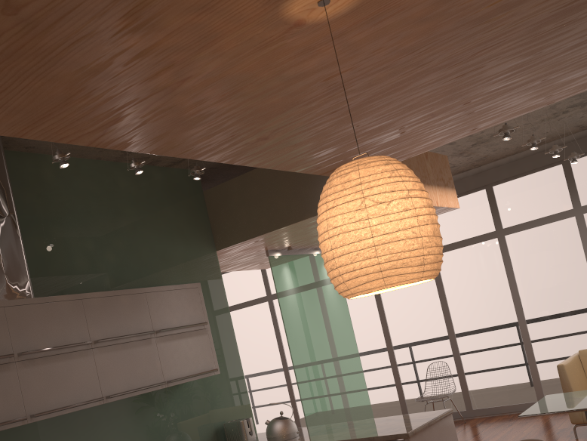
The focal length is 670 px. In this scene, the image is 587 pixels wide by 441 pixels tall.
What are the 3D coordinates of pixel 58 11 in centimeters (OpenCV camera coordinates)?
(-71, -63, 211)

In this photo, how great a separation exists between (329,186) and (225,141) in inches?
61.3

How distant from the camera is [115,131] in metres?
3.17

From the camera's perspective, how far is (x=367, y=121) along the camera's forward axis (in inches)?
155

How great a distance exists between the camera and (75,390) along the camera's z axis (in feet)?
13.5

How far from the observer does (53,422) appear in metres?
4.34

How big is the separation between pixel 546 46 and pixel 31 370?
3.36 meters

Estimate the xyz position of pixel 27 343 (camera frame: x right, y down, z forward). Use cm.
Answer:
(-161, 74, 396)

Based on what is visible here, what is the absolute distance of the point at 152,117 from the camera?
311cm

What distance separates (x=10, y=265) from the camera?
414 centimetres

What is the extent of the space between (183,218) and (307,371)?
2.13 meters

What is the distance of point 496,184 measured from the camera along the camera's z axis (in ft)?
30.0

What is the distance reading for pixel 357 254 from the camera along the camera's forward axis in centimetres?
211

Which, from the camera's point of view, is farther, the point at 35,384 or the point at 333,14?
the point at 35,384

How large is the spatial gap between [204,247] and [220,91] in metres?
3.21

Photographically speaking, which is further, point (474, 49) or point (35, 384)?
point (35, 384)

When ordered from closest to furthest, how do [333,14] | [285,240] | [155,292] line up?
[333,14] → [155,292] → [285,240]

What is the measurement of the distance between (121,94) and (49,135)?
18.8 inches

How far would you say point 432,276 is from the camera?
2.18 metres

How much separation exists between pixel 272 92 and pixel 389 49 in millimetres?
557

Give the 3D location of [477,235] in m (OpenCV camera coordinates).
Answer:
(2.55, 0.22, 9.27)

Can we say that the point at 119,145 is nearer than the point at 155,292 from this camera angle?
Yes

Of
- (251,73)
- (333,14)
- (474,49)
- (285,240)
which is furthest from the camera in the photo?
(285,240)
